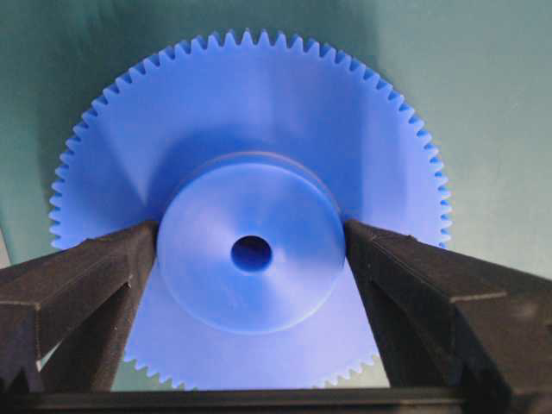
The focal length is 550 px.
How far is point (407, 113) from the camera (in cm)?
16.3
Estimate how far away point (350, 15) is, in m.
0.17
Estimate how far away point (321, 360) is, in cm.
18.7
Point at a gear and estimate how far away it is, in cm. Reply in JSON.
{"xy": [247, 144], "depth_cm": 16.4}
